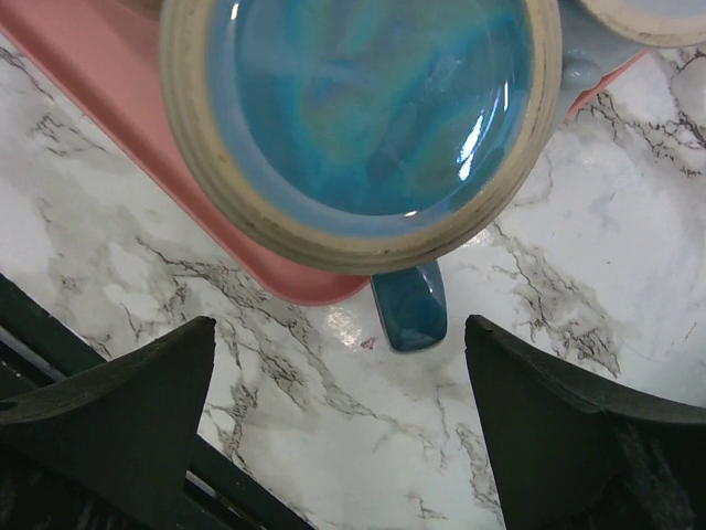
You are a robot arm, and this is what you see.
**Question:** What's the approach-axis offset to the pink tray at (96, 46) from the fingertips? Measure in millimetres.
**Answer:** The pink tray at (96, 46): 101 millimetres.

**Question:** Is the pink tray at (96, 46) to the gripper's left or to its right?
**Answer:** That's left.

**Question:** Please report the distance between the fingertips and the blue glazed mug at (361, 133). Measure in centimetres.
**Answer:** Distance is 8 centimetres.

